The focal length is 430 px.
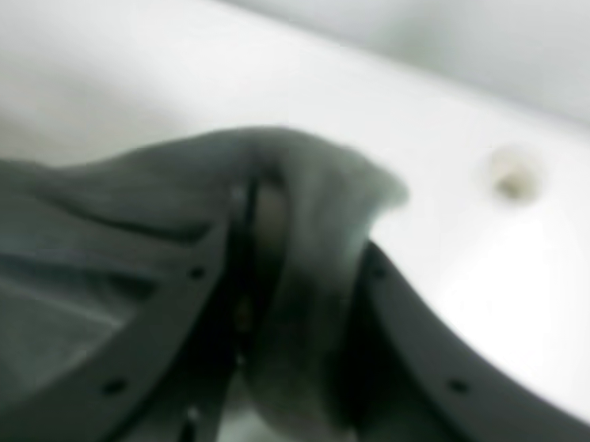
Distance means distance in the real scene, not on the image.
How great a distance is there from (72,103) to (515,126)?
1.597 feet

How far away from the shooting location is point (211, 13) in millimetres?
520

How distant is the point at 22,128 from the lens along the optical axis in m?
0.451

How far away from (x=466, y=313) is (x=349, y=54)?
0.316m

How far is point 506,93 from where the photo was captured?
539mm

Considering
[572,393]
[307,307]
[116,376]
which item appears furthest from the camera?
[572,393]

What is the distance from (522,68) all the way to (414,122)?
0.488ft

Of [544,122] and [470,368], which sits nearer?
[470,368]

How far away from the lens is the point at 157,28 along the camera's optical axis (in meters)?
0.509

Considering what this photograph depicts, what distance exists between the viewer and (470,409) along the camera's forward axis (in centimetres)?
5.3

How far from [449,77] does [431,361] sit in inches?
21.76

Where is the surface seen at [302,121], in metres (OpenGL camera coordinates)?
(0.008, 0.109, -0.477)

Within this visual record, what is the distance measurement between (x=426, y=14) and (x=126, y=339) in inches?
20.94

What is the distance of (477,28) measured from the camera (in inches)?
19.34

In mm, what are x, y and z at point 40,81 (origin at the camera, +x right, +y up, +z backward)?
(-278, 153, -473)

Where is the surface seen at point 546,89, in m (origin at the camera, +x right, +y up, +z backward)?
(0.297, 0.155, -0.517)

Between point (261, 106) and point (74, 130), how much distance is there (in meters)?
0.199

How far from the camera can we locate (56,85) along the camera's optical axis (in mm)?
473

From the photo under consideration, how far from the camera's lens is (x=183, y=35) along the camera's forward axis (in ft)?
1.664

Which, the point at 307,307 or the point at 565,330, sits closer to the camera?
the point at 307,307

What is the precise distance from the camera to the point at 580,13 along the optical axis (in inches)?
17.32

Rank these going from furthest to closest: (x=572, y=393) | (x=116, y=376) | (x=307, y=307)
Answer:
(x=572, y=393) → (x=307, y=307) → (x=116, y=376)
